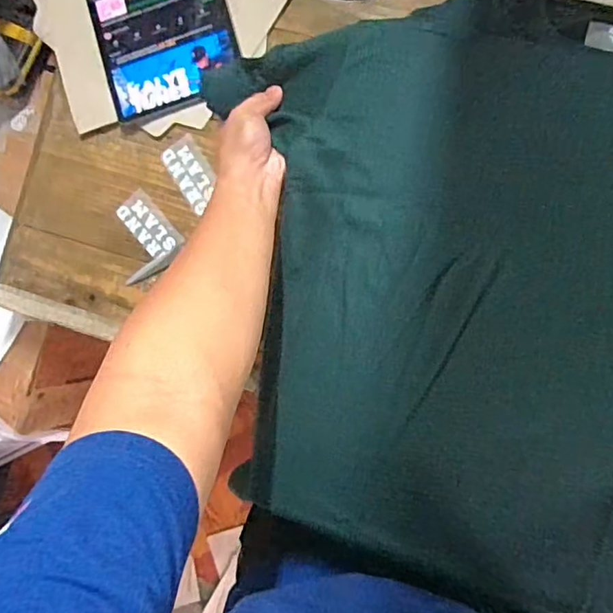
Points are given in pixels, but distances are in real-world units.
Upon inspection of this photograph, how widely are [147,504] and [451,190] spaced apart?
0.33m

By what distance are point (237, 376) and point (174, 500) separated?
109mm

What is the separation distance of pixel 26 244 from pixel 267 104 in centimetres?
37.1

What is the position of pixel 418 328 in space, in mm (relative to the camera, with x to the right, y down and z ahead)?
(98, 19, 467)

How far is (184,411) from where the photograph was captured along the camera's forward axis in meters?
0.34

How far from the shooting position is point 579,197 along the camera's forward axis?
439 mm

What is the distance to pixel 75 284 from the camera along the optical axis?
0.68m

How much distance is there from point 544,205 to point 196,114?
0.41 m

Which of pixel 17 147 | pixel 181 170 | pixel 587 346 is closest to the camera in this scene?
pixel 587 346

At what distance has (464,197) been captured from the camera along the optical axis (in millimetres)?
451

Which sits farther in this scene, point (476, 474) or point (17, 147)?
point (17, 147)

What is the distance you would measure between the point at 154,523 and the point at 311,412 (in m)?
0.23

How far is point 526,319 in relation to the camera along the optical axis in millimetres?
452

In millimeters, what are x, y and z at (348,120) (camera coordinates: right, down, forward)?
(38, -171, 489)

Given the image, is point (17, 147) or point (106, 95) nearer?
point (106, 95)

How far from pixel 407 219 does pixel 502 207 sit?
8.1 cm

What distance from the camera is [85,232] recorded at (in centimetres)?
67.4

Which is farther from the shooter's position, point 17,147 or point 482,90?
point 17,147

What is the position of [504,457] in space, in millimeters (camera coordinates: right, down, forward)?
(171, 129, 458)

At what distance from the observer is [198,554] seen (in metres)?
1.34

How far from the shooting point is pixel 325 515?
1.568ft

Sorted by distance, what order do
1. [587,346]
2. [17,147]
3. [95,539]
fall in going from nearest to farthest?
[95,539] → [587,346] → [17,147]

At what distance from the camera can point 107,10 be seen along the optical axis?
0.65m
